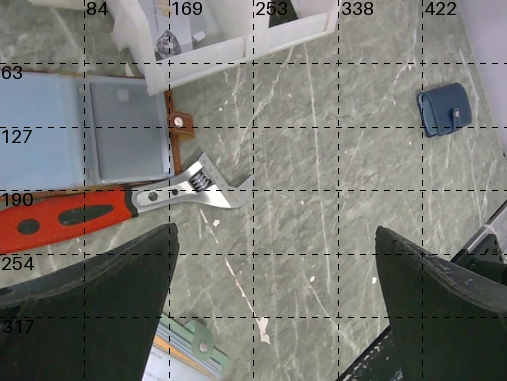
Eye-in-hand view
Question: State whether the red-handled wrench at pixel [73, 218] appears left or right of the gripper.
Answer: Left

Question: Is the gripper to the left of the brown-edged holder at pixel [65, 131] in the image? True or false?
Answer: False

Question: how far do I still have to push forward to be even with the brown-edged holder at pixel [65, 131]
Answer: About 5.4 in

